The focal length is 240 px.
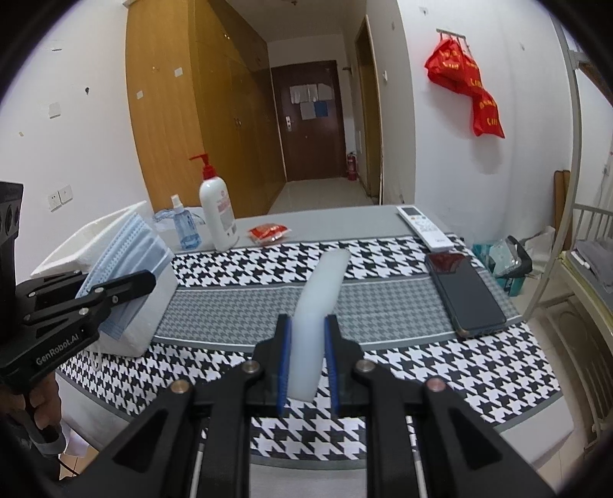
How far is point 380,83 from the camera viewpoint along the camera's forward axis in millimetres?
1425

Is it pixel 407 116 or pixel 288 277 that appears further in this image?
pixel 407 116

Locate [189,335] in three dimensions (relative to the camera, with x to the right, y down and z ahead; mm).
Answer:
(-156, 99, 274)

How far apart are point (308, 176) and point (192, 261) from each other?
364.6cm

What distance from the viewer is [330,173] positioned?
12.265 feet

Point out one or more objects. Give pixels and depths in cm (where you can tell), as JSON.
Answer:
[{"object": "foam box", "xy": [96, 238]}, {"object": "dark phone", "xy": [467, 291], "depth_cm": 25.7}, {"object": "remote", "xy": [423, 226], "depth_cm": 40.6}, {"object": "pump bottle", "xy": [217, 211], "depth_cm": 41.2}, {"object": "red packet", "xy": [268, 232], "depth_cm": 44.5}, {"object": "white foam strip", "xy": [322, 291], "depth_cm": 13.3}]

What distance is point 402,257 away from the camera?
36.5 centimetres

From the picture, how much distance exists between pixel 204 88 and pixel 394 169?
4.885 ft

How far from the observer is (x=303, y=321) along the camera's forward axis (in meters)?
0.119

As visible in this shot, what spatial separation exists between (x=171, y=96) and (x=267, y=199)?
5.813 ft

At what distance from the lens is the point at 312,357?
11.4 cm

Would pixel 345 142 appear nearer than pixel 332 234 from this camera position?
No

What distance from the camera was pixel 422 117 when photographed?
0.982 metres

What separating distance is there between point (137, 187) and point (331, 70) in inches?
127.96

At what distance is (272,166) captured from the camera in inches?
119.15

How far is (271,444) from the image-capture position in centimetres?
15.5

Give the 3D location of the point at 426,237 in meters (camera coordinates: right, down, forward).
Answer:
(0.211, -0.041, 0.375)

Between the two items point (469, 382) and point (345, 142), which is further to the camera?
point (345, 142)
